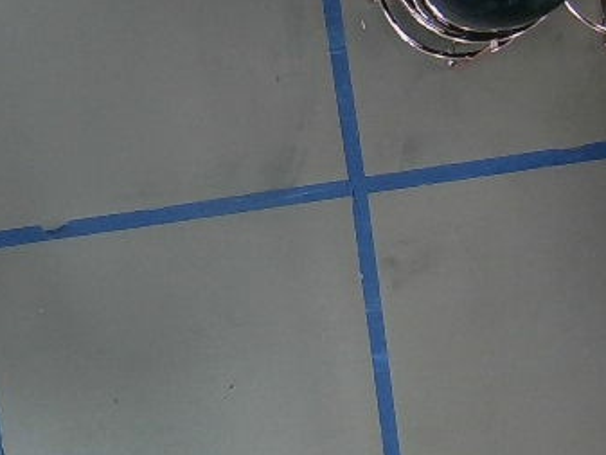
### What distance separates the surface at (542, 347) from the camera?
49.9 centimetres

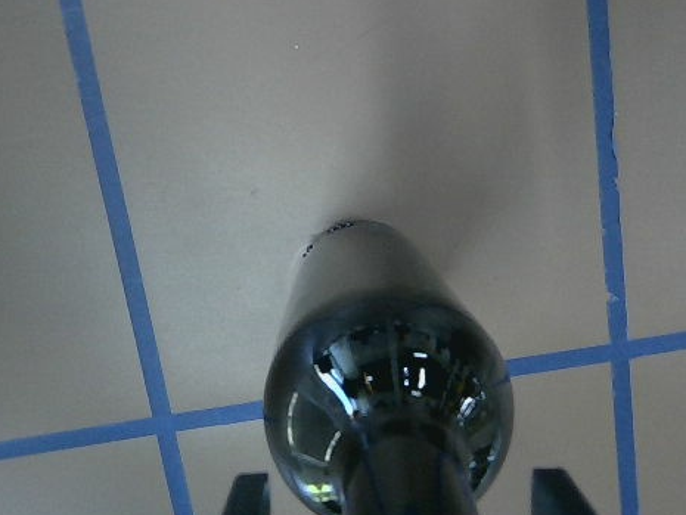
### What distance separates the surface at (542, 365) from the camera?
35.9 centimetres

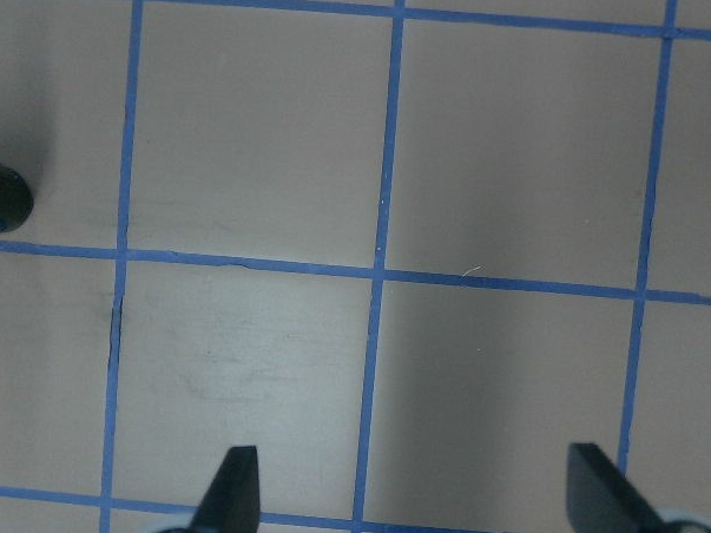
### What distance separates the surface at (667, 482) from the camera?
50.1 centimetres

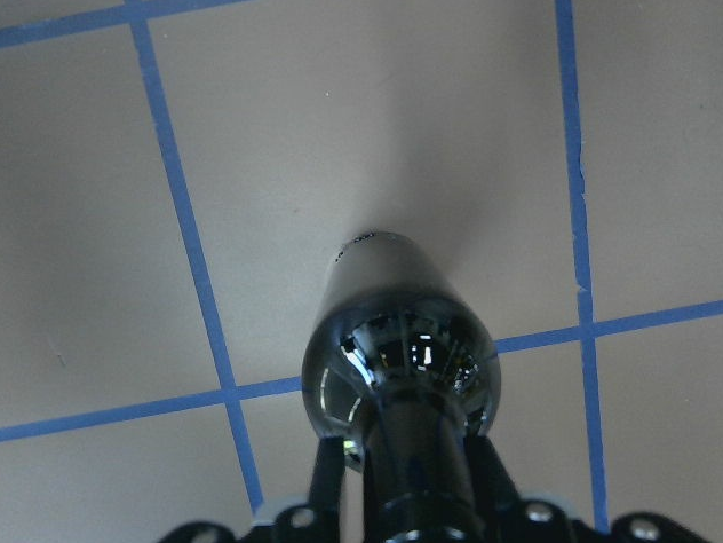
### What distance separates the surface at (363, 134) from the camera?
31.9 centimetres

